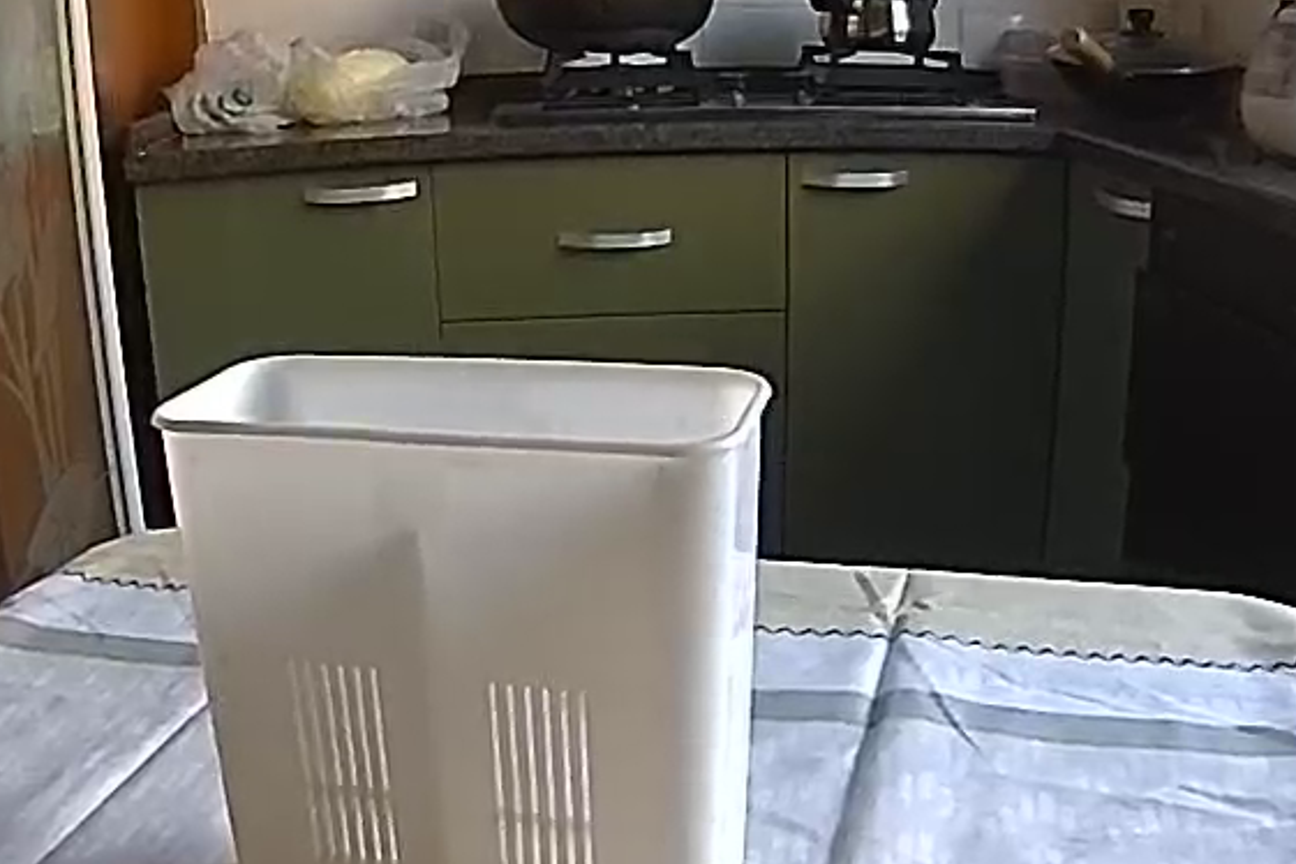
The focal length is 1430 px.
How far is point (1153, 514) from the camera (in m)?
1.562
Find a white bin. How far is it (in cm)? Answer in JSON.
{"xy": [474, 585], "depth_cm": 32.6}
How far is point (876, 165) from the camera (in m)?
1.786
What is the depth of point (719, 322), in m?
1.882
